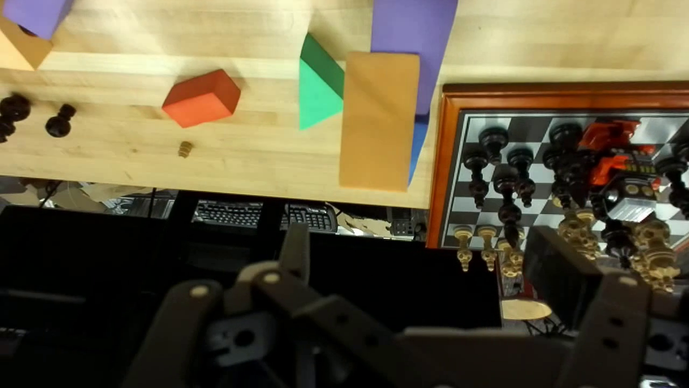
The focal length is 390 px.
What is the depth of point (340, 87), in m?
0.389
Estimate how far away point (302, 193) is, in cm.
62.9
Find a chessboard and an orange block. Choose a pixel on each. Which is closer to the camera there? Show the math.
Chessboard: pixel (565, 90), depth ≈ 37.6 cm
Orange block: pixel (379, 120), depth ≈ 20.7 cm
Comparison: 20.7 < 37.6
Closer: orange block
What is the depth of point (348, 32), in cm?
36.3
